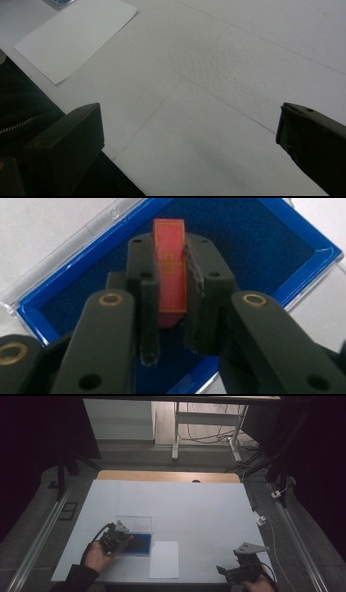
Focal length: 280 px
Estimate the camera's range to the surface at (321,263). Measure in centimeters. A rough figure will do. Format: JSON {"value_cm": 14}
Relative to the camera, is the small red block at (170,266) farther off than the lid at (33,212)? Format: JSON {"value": false}
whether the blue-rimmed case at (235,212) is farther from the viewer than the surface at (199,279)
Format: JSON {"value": true}
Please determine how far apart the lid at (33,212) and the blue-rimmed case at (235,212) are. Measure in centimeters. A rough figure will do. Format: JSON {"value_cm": 11}
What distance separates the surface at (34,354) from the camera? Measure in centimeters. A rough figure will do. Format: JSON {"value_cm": 6}
